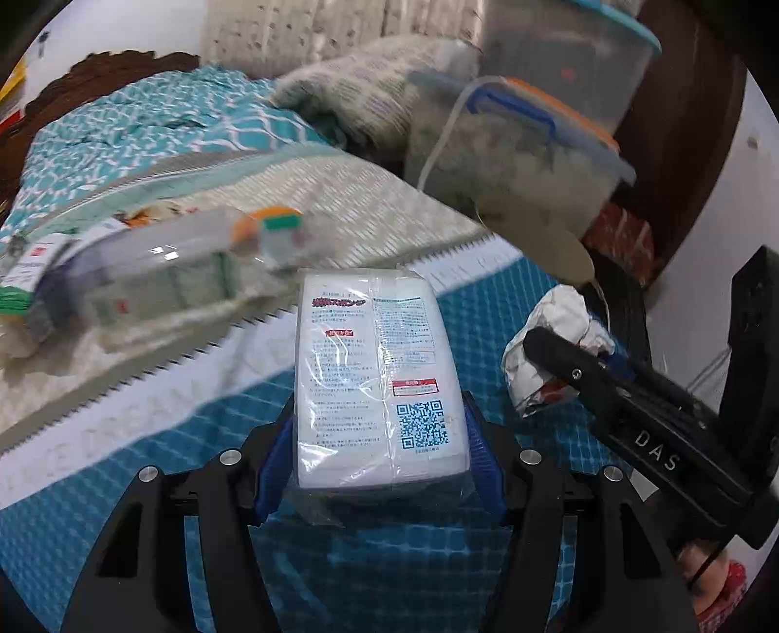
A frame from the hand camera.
Stitching this image onto the right end of a panorama, would the wad sit nearer the stitch line than the far edge?
(1) yes
(2) no
-> 2
Which way does the wad slide in the picture if it's pulled toward the white plastic-wrapped pack, right or left?
(1) left
(2) right
-> 1
